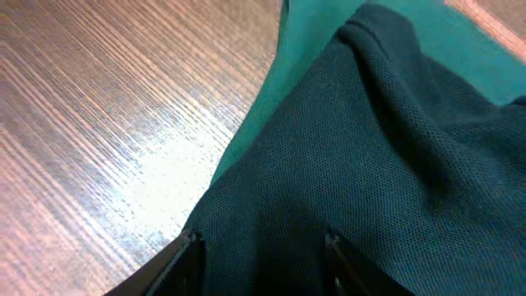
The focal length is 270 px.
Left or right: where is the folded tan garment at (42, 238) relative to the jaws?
folded tan garment not visible

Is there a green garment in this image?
yep

